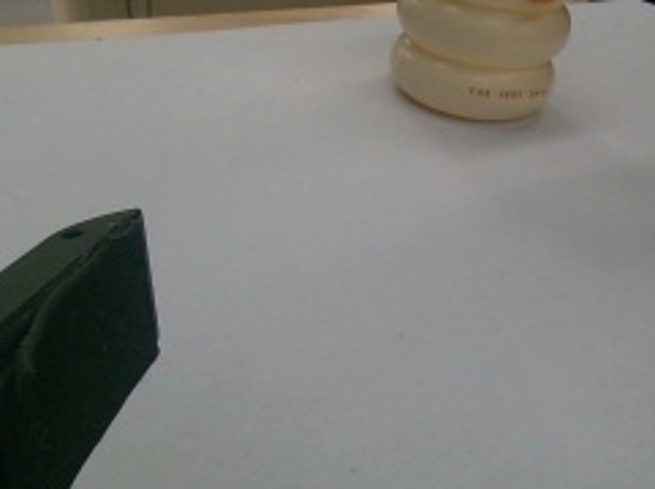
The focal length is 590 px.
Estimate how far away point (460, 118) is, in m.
0.351
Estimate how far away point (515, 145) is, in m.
0.332
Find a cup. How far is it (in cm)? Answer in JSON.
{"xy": [493, 17], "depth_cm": 31.4}
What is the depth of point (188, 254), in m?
0.223
